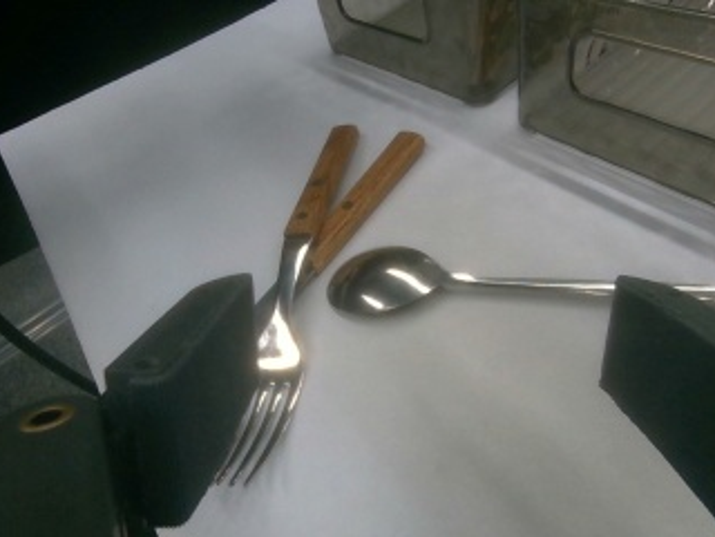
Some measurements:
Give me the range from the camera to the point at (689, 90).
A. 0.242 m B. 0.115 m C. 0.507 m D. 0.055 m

A

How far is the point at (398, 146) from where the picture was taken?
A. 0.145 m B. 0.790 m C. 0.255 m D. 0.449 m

C

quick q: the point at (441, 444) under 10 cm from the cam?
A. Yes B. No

B

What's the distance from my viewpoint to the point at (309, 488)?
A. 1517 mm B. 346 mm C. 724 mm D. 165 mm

D

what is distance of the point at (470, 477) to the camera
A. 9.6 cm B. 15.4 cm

B

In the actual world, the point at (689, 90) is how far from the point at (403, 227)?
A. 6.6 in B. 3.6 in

A

